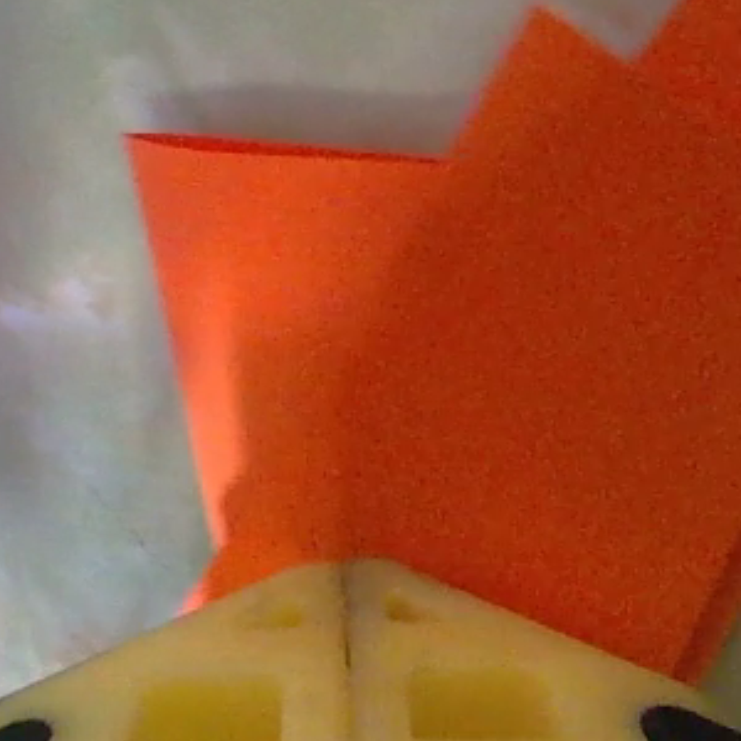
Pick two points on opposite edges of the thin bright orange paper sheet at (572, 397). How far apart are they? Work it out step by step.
Physical span ≈ 4.6 cm
Edges: (513, 51), (615, 650)
Span in pixels = √((615 − 513)² + (650 − 51)²) = 608 px
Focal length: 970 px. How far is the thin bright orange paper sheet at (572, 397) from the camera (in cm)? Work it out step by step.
Distance = focal length × physical span ÷ span in pixels = 970 × 4.6 ÷ 608 = 7.3 cm
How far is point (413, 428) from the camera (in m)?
0.08
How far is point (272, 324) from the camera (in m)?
0.09
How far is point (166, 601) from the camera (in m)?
0.14
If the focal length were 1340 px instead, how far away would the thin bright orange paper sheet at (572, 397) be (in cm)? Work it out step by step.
Distance = focal length × physical span ÷ span in pixels = 1340 × 4.6 ÷ 608 = 10.1 cm
